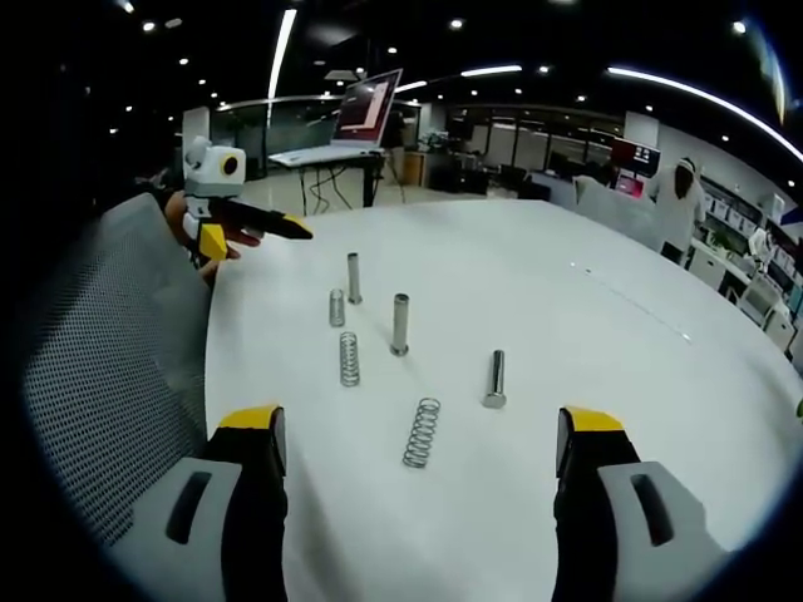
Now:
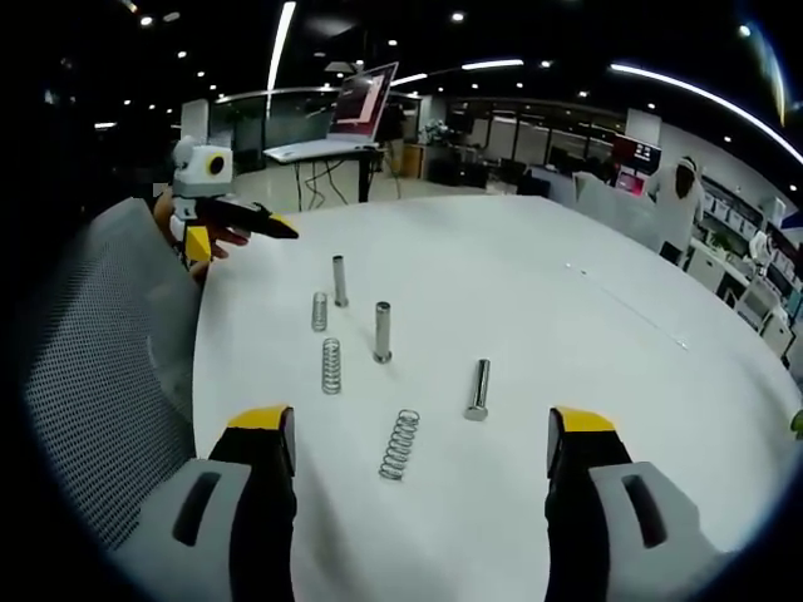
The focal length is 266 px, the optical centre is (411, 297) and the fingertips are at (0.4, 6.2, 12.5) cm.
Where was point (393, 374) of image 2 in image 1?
[410, 366]
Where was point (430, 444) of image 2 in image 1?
[450, 432]
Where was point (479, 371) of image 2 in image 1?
[494, 362]
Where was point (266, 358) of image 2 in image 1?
[281, 354]
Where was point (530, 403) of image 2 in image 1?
[543, 392]
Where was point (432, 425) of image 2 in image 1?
[451, 414]
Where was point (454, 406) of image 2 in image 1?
[473, 395]
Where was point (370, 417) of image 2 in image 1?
[389, 407]
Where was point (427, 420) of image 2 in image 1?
[446, 409]
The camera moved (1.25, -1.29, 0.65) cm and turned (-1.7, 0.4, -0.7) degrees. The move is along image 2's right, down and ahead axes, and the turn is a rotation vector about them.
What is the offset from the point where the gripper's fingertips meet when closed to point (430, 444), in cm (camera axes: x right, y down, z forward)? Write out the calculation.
In image 1: (450, 432)
Lens distortion: too large to triangulate
Depth by eye ~ 17.0 cm
Right of the camera ~ 1.4 cm
Down from the camera ~ 10.6 cm
Offset = (right, down, depth) - fingertips = (1.4, 10.6, 17.0) - (0.4, 6.2, 12.5) = (1.0, 4.4, 4.5) cm
Between the fingers? no
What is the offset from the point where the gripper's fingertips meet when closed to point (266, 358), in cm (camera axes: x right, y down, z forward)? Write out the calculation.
In image 1: (281, 354)
Lens distortion: too large to triangulate
Depth by eye ~ 22.2 cm
Right of the camera ~ -13.8 cm
Down from the camera ~ 5.8 cm
Offset = (right, down, depth) - fingertips = (-13.8, 5.8, 22.2) - (0.4, 6.2, 12.5) = (-14.2, -0.4, 9.7) cm
Between the fingers? no
